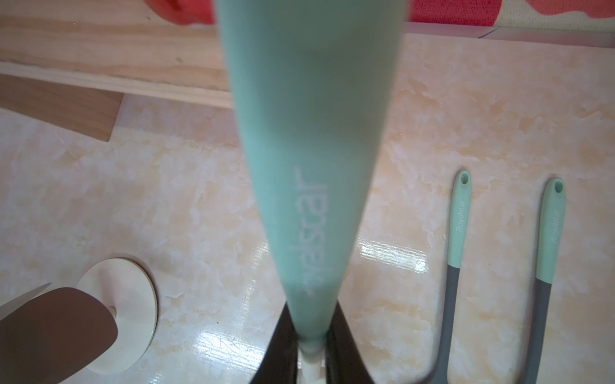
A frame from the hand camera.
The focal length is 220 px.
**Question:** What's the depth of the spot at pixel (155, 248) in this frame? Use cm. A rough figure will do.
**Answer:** 31 cm

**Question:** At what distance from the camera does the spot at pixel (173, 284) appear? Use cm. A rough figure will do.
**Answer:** 30 cm

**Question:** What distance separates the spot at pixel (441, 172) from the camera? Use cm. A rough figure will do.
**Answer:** 27 cm

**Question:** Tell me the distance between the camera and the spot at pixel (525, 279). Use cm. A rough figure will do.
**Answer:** 24 cm

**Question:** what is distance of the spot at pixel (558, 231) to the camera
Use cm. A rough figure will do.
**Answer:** 24 cm

